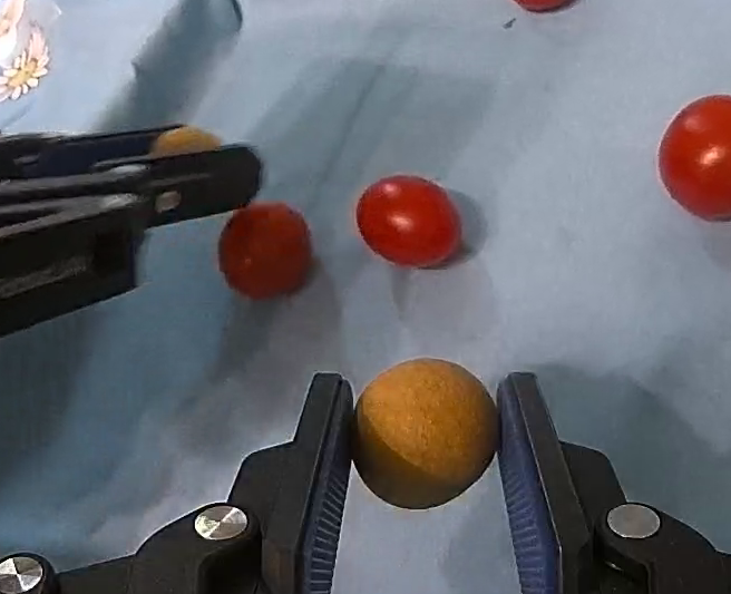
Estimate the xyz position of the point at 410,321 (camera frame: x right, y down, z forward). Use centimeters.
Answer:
(1.2, 0.7, 18.4)

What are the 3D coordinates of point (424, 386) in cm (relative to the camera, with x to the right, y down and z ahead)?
(0.9, 1.5, 11.1)

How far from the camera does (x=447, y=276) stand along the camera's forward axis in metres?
0.187

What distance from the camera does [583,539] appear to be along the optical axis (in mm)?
77

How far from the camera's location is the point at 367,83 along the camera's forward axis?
24.4cm

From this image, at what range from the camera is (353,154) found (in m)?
0.227

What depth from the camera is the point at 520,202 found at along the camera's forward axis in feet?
0.621

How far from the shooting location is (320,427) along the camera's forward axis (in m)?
0.105

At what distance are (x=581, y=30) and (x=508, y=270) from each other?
98 millimetres

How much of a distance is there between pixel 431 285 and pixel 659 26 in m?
0.117

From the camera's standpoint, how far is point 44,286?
0.112 m

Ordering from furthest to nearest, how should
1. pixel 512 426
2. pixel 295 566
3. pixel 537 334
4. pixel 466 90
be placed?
1. pixel 466 90
2. pixel 537 334
3. pixel 512 426
4. pixel 295 566

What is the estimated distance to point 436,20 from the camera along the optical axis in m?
0.247

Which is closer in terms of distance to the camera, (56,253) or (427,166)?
(56,253)

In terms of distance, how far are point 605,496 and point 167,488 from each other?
138 mm

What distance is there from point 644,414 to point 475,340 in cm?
4.8

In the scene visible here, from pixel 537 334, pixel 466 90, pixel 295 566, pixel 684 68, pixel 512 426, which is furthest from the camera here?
pixel 466 90

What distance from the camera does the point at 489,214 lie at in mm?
192

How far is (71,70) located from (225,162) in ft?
0.721

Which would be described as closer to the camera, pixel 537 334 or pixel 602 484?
pixel 602 484

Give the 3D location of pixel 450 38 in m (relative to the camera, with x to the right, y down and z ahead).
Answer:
(0.031, -0.095, 0.240)
